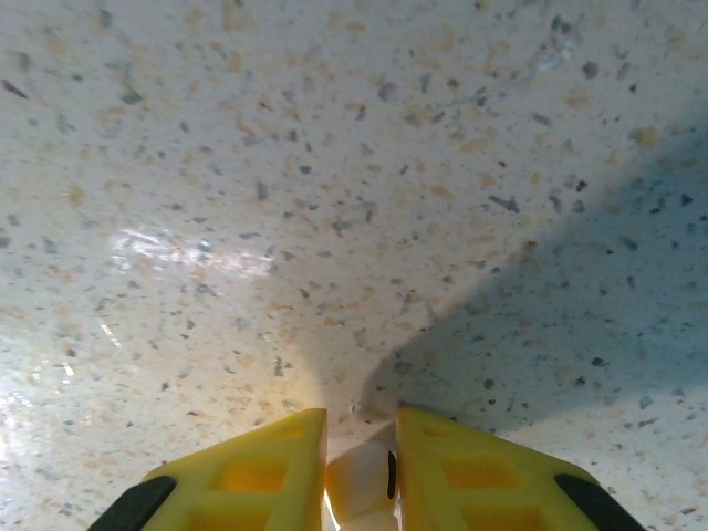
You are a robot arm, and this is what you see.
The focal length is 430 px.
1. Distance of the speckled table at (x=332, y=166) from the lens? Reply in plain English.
About 7.3cm from the camera.
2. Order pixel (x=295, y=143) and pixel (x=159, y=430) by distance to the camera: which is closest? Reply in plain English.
That would be pixel (x=295, y=143).
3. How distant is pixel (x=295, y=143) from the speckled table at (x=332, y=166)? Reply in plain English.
Straight line: 0.7cm.
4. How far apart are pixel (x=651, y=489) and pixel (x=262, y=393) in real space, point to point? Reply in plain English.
Just about 8.9cm.
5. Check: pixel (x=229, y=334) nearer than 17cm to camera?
Yes.
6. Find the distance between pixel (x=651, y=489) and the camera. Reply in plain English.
9.5cm, roughly.
